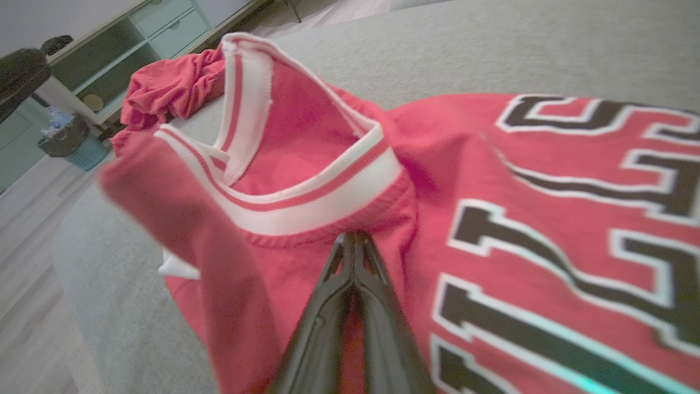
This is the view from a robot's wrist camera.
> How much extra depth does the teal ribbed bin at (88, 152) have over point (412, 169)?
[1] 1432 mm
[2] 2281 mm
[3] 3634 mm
[1]
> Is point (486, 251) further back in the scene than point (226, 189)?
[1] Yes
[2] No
[2]
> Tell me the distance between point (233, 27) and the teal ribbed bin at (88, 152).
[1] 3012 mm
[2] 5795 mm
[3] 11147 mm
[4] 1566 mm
[4]
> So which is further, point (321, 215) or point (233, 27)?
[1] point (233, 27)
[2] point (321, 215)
[1]
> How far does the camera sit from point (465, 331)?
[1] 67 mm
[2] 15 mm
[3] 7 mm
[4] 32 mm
[1]
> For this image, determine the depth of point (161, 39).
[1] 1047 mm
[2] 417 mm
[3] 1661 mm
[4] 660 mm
[3]
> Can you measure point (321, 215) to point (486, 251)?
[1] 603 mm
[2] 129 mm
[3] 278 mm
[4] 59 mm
[4]
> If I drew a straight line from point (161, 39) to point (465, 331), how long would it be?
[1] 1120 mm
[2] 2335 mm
[2]
